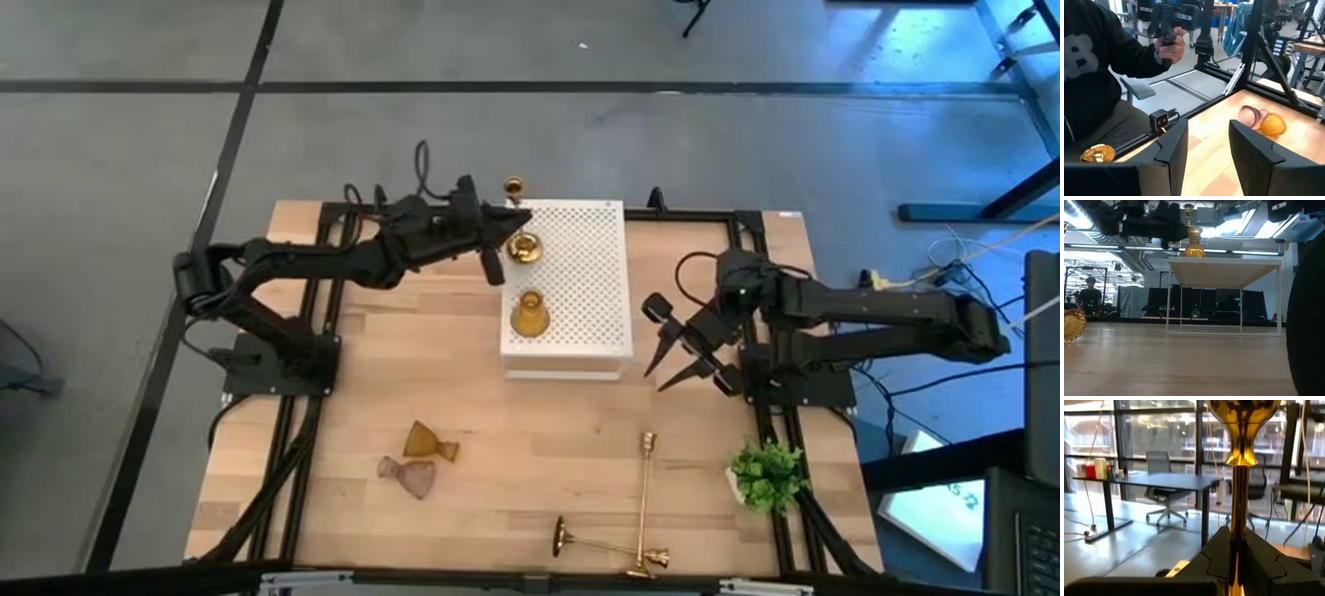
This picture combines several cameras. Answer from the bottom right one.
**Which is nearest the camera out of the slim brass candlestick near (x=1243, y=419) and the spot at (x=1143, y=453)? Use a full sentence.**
Comparing how far the slim brass candlestick near (x=1243, y=419) and the spot at (x=1143, y=453) are from the camera, the nearer is the slim brass candlestick near (x=1243, y=419).

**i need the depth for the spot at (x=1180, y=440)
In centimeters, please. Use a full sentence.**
In camera coordinates, the spot at (x=1180, y=440) has a depth of 355.8cm.

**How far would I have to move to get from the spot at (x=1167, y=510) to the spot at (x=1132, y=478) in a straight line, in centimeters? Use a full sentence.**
The spot at (x=1132, y=478) lies at a distance from the spot at (x=1167, y=510) of about 101.5cm.

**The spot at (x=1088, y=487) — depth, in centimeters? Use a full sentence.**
Measured from the camera, the spot at (x=1088, y=487) is 412.9cm away.

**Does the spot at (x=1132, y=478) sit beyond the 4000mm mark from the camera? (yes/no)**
No

